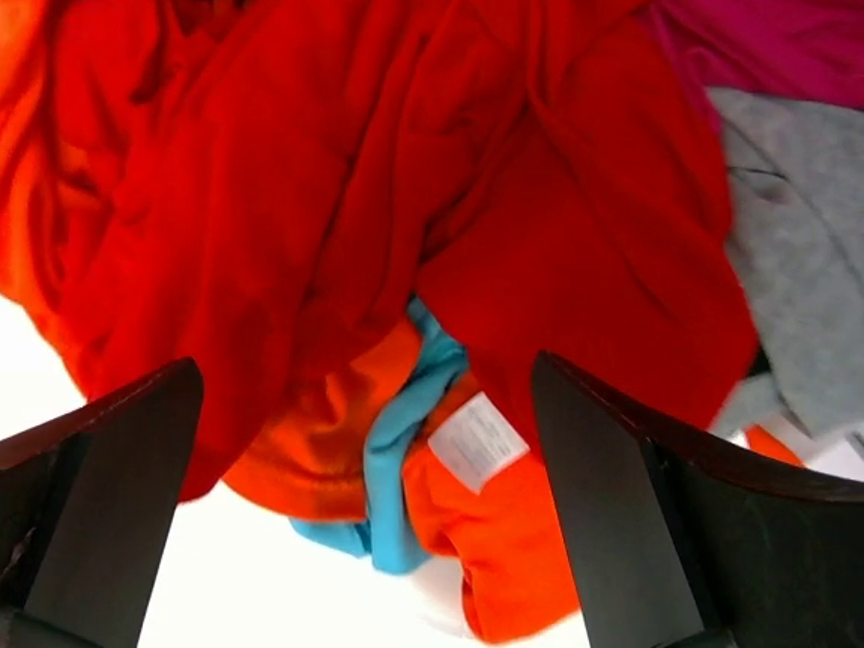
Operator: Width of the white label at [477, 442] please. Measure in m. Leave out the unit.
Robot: 0.028
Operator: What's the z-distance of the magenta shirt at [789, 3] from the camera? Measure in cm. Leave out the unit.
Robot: 16.8
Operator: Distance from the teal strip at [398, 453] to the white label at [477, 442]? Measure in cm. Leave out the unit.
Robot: 3.1
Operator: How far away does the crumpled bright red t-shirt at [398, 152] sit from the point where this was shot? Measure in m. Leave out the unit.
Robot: 0.178
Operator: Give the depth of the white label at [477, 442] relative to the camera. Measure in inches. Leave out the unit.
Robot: 8.4
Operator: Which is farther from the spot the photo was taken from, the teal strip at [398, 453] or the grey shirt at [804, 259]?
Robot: teal strip
